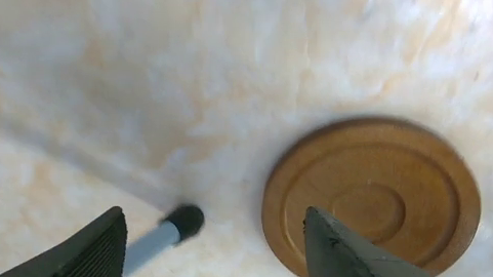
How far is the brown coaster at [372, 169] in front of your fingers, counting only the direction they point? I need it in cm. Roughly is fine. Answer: Roughly 6 cm.
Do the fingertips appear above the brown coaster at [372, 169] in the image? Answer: No.
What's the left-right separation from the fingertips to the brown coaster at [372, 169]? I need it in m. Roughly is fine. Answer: Right: 0.08 m.
